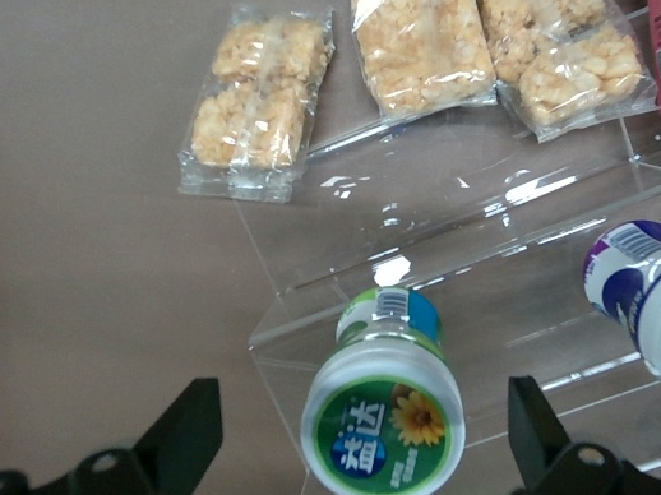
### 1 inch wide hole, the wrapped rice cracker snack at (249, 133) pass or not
No.

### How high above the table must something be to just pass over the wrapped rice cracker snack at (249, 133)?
2.1 inches.

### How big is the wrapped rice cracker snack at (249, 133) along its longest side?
4.3 inches.

